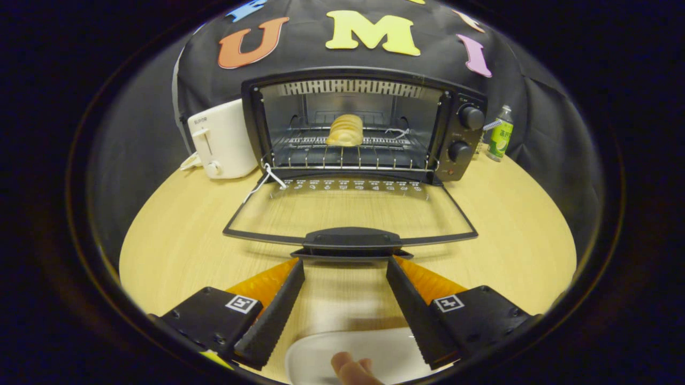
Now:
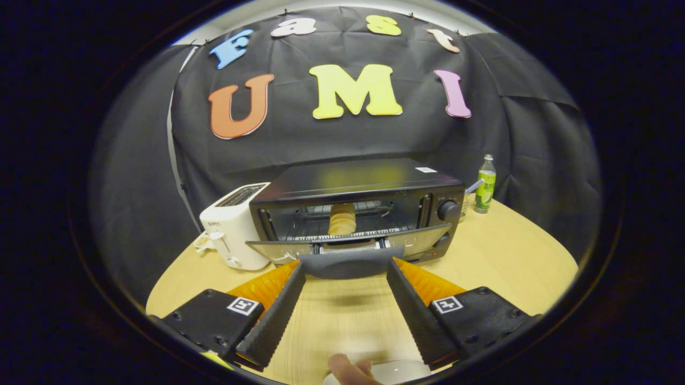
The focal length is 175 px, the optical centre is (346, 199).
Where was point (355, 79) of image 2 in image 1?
[374, 23]
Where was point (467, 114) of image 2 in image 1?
[488, 75]
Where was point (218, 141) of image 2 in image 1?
[222, 72]
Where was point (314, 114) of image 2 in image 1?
[327, 45]
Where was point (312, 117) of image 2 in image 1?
[325, 47]
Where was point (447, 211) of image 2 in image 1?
[466, 113]
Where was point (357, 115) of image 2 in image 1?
[372, 49]
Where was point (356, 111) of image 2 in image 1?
[372, 46]
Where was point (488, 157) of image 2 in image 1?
[506, 107]
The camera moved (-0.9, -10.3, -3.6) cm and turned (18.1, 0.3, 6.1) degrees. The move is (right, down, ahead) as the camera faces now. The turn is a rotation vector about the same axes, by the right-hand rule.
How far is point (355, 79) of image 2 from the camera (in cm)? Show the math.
In image 1: (374, 23)
Lens distortion: too large to triangulate
Estimated depth: about 52.3 cm
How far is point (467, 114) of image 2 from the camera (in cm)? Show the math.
In image 1: (488, 75)
Lens distortion: too large to triangulate
Estimated depth: about 54.3 cm
